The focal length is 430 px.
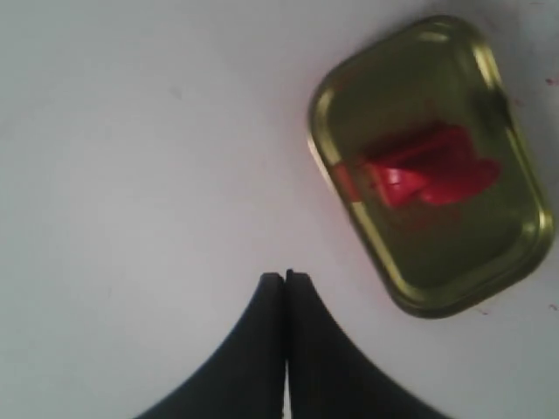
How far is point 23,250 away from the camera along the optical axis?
214 mm

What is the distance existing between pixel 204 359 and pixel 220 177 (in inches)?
3.88

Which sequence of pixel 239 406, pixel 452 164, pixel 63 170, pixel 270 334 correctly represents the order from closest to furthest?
1. pixel 239 406
2. pixel 270 334
3. pixel 452 164
4. pixel 63 170

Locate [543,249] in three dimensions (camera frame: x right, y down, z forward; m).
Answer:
(0.128, 0.029, 0.209)

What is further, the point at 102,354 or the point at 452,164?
the point at 102,354

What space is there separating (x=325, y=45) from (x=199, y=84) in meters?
0.06

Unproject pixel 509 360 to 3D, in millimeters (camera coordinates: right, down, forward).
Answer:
(126, 92, 236)

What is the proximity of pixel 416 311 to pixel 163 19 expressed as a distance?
0.19m

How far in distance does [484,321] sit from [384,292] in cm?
5.4

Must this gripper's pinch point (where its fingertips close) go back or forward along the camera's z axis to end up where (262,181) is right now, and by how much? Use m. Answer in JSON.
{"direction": "forward", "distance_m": 0.095}

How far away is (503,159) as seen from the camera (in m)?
0.20

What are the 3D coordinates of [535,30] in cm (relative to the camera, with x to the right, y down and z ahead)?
(11.6, -7.2, 19.5)

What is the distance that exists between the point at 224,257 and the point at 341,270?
0.200 feet

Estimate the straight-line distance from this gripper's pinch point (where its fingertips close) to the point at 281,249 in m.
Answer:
0.10

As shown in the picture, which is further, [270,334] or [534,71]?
[534,71]

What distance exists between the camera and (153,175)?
0.21 m

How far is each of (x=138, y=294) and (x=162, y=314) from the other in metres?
0.02

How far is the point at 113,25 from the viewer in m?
0.20

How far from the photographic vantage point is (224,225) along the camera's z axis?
0.22 m

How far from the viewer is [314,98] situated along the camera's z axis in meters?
0.20

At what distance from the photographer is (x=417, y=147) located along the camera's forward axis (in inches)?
7.58

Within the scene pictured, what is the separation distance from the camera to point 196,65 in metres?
0.20

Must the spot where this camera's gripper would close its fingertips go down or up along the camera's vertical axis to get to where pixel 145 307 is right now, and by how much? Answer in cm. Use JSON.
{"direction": "down", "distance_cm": 2.9}

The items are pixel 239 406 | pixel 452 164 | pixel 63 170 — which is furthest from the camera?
pixel 63 170

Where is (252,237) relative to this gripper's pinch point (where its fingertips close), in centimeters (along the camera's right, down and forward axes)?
(-1.4, -0.7, 10.0)

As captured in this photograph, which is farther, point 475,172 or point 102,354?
point 102,354

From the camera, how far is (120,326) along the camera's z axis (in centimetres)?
22.4
